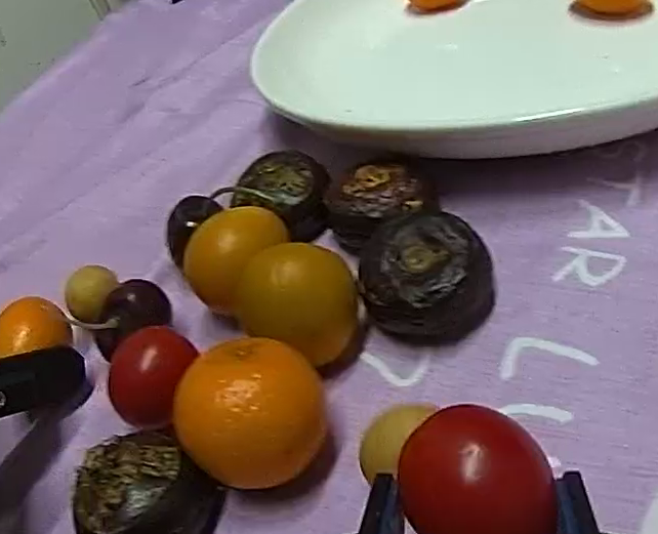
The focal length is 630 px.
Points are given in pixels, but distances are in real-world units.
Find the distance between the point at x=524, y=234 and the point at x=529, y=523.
~11.9 centimetres.

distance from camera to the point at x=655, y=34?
~26.0 centimetres.

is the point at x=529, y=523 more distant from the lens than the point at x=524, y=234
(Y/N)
N.

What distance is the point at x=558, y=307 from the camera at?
~17.4 centimetres.

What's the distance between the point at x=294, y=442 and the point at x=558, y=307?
~8.5 centimetres.

